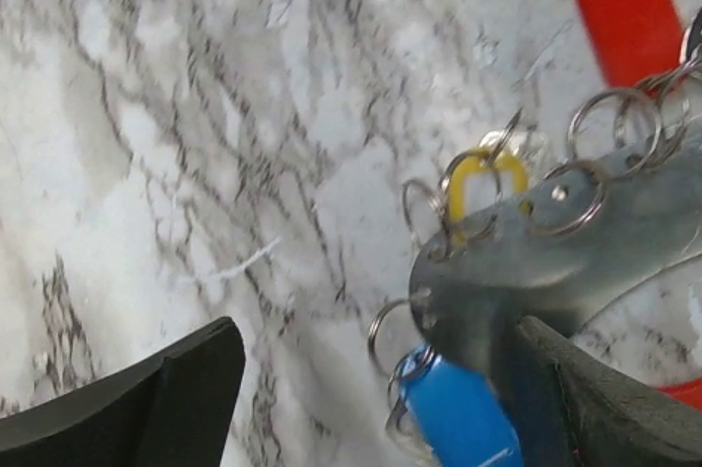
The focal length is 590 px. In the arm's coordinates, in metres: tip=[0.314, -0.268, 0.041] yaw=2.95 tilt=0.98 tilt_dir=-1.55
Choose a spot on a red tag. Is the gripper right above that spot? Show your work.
Red tag: at (628, 12)
Where the gripper would land: (400, 327)
Error right in the image ≈ 0.065 m
Error up in the image ≈ 0.084 m
Image right, in the arm's axes = (cos(yaw), sin(yaw)) = (cos(2.95), sin(2.95)) = (-0.982, 0.190)
Image up, in the arm's axes = (-sin(yaw), cos(yaw)) = (-0.190, -0.982)
Move = error right × image right + error up × image up = 0.065 × (-0.982, 0.190) + 0.084 × (-0.190, -0.982) = (-0.080, -0.070) m
Target = tip + move = (0.314, -0.268) + (-0.080, -0.070) = (0.234, -0.338) m
Distance to move = √((-0.080)² + (-0.070)²) = 0.106 m
Lined up (within 0.02 m)? 0.106 ≥ 0.02, so no
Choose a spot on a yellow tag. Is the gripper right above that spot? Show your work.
Yellow tag: at (473, 191)
Where the gripper would land: (400, 327)
Error right in the image ≈ 0.023 m
Error up in the image ≈ 0.039 m
Image right, in the arm's axes = (cos(yaw), sin(yaw)) = (cos(2.95), sin(2.95)) = (-0.982, 0.190)
Image up, in the arm's axes = (-sin(yaw), cos(yaw)) = (-0.190, -0.982)
Move = error right × image right + error up × image up = 0.023 × (-0.982, 0.190) + 0.039 × (-0.190, -0.982) = (-0.030, -0.034) m
Target = tip + move = (0.314, -0.268) + (-0.030, -0.034) = (0.284, -0.302) m
Distance to move = √((-0.030)² + (-0.034)²) = 0.045 m
Lined up (within 0.02 m)? 0.045 ≥ 0.02, so no
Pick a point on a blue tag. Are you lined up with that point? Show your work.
Blue tag: at (452, 406)
Where the gripper would land: (400, 327)
Error right in the image ≈ 0.016 m
Error up in the image ≈ -0.021 m
Image right, in the arm's axes = (cos(yaw), sin(yaw)) = (cos(2.95), sin(2.95)) = (-0.982, 0.190)
Image up, in the arm's axes = (-sin(yaw), cos(yaw)) = (-0.190, -0.982)
Move = error right × image right + error up × image up = 0.016 × (-0.982, 0.190) + (-0.021) × (-0.190, -0.982) = (-0.012, 0.024) m
Target = tip + move = (0.314, -0.268) + (-0.012, 0.024) = (0.302, -0.244) m
Distance to move = √((-0.012)² + 0.024²) = 0.027 m
Lined up (within 0.02 m)? 0.027 ≥ 0.02, so no
